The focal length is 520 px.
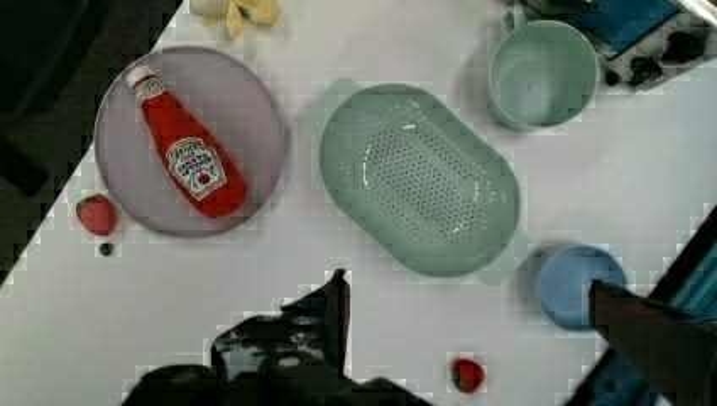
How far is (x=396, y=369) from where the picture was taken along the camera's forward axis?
659 mm

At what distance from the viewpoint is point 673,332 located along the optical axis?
0.127 m

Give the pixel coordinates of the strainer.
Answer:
(420, 178)
